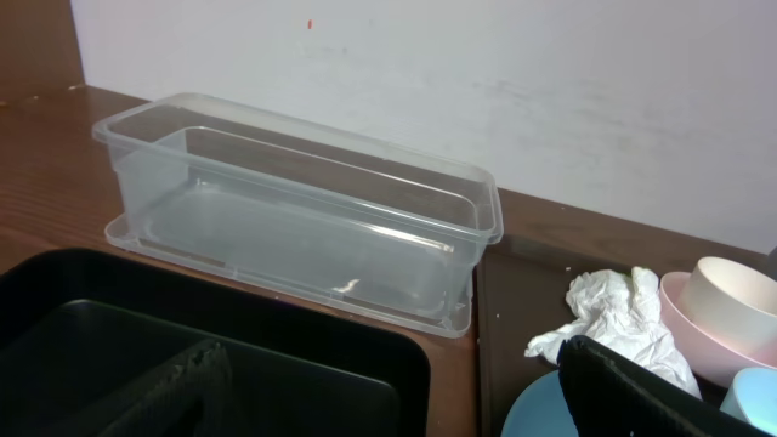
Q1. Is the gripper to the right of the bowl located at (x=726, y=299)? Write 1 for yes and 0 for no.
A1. 0

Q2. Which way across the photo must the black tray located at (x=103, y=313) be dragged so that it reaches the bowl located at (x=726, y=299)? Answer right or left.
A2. right

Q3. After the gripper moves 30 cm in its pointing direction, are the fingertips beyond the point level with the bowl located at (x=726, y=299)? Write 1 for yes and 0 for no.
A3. 1

